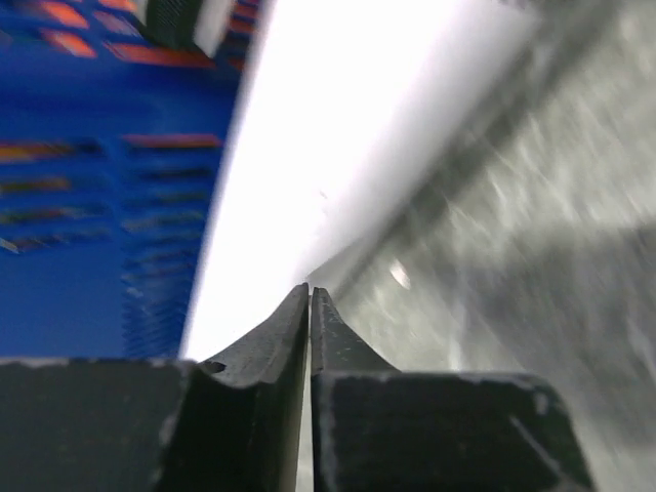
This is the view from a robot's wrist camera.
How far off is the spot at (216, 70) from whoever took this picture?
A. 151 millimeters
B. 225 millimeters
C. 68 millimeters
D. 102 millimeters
A
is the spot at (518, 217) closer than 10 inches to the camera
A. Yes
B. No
A
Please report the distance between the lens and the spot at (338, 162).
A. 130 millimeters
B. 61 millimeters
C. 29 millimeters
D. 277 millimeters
A
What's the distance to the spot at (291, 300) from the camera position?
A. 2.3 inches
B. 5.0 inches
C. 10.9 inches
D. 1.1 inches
B
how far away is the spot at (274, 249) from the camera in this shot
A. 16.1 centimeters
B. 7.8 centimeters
A
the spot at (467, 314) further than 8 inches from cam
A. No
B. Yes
A
